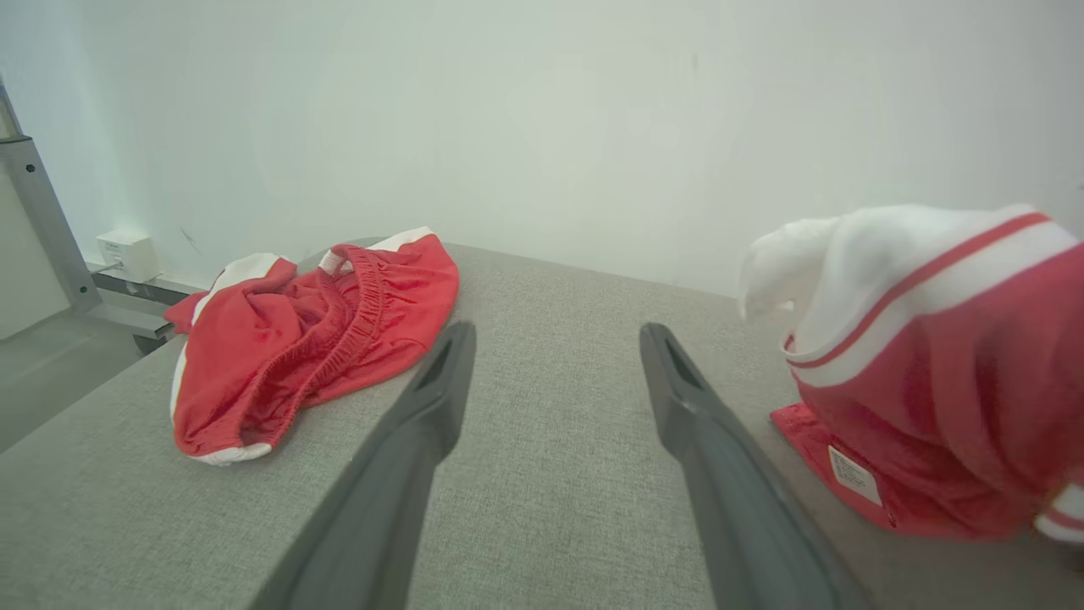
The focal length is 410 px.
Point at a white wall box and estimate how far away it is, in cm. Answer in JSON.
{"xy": [127, 253], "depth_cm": 79.5}
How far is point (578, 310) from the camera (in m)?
0.380
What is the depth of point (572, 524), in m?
0.208
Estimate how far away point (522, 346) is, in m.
0.322
